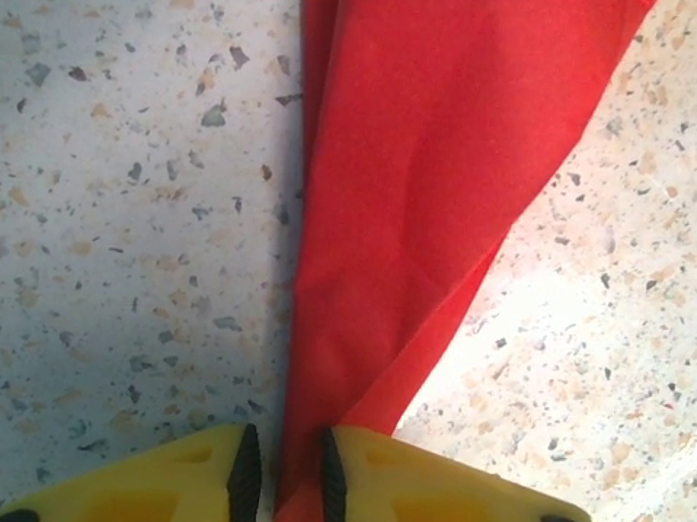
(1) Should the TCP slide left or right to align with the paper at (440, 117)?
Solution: Right.
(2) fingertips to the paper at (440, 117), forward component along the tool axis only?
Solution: About 17mm.
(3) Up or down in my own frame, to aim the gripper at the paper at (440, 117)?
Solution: Up.
